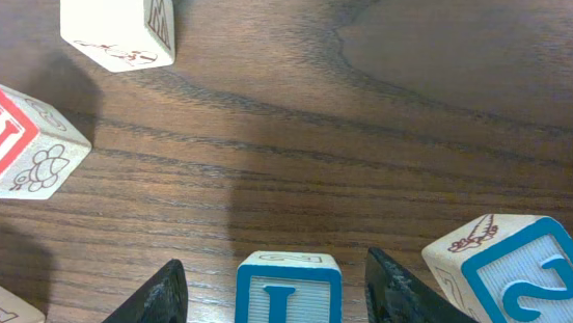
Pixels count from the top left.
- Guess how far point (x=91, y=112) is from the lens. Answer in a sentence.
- From the lens, point (x=91, y=112) is about 13.8 cm away.
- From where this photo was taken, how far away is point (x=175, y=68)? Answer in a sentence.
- By my estimate, point (x=175, y=68) is 13.9 cm from the camera.
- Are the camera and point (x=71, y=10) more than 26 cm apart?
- No
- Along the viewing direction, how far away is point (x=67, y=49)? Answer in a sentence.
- The estimated depth of point (x=67, y=49) from the camera is 14.3 cm.
